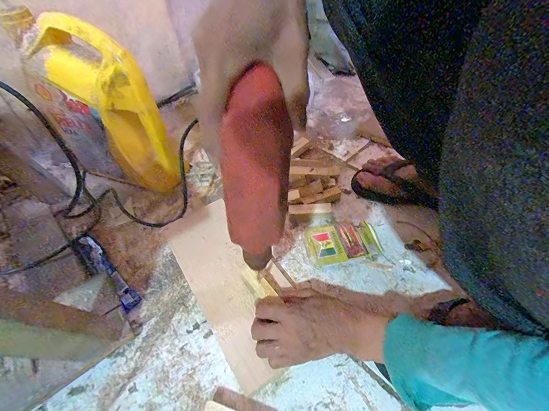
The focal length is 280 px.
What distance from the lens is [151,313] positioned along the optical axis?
0.401 meters

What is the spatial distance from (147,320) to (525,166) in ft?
1.720

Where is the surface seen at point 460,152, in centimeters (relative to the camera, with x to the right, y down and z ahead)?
(25.1, -7.2, 37.7)

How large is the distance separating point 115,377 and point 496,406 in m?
0.402

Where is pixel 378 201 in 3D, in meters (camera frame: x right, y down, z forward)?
(0.191, -0.008, 0.513)

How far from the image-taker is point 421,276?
0.409 m

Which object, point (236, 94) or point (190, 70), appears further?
point (190, 70)

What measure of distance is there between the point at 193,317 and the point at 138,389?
9.8cm

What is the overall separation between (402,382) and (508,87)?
0.355 metres

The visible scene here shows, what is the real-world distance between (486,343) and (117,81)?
53.9 centimetres

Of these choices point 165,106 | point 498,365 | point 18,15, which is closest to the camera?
point 498,365

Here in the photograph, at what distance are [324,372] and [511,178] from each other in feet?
1.073

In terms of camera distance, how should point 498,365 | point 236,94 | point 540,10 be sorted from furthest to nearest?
point 540,10, point 498,365, point 236,94

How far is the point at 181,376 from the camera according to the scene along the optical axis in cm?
34.2

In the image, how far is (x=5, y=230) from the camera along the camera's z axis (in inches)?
18.86

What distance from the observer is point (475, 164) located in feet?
1.196

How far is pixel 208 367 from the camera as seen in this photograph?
1.139 feet

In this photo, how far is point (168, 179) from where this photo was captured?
1.845 feet

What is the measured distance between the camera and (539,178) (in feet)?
1.049

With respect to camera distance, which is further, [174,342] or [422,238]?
[422,238]

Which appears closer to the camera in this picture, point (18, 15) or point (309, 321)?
point (309, 321)

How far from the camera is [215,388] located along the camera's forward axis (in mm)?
331

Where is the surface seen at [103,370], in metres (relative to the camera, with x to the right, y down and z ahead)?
(-0.216, 0.209, 0.353)
